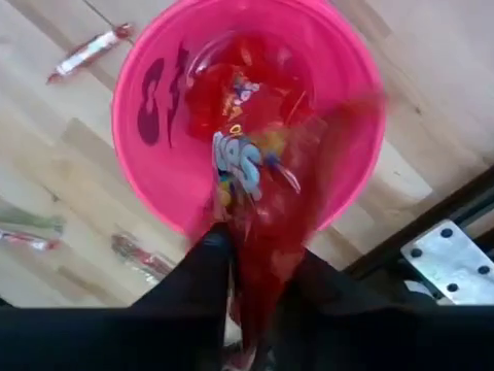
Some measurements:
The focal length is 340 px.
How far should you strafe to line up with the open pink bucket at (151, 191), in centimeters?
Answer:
left by 5.1 cm
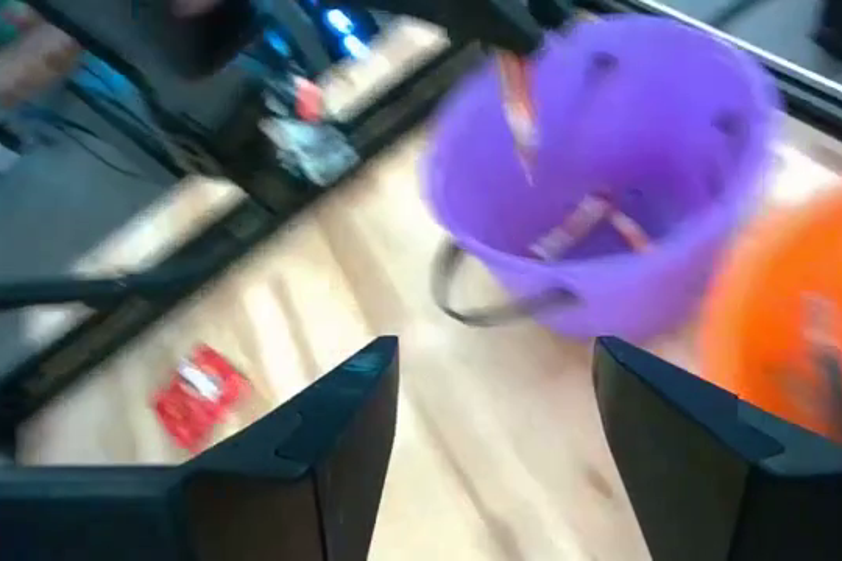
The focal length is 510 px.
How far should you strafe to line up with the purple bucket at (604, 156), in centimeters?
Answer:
right by 9.4 cm
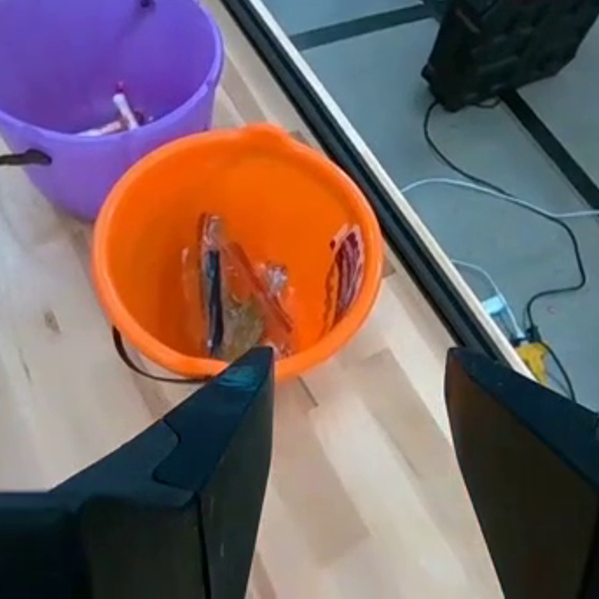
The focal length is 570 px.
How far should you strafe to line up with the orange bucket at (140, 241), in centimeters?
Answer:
left by 12.5 cm
